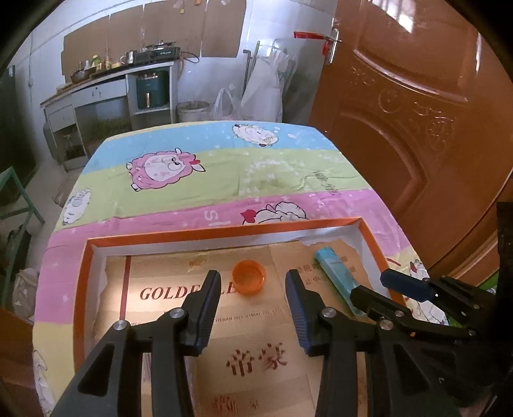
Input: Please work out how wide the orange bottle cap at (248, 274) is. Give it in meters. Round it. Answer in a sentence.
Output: The real-world width of the orange bottle cap at (248, 274) is close to 0.03m.
